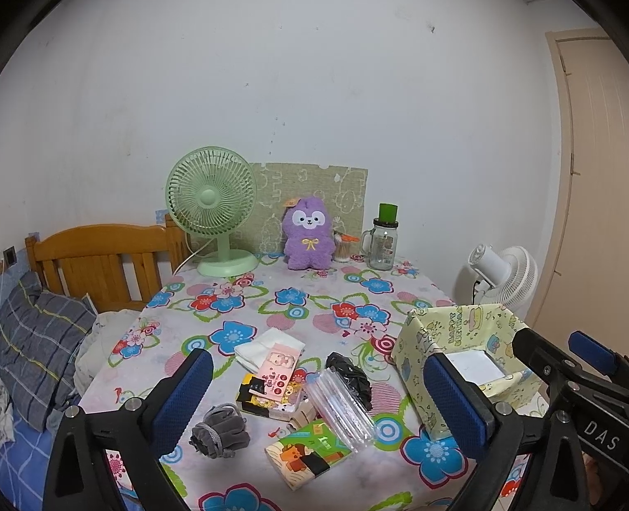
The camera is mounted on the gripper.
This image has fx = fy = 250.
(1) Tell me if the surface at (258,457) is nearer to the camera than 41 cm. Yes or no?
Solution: yes
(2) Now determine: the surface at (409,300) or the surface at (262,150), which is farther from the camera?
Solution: the surface at (262,150)
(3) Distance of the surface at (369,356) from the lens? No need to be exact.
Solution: 37 cm
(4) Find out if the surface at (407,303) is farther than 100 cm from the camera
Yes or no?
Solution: no
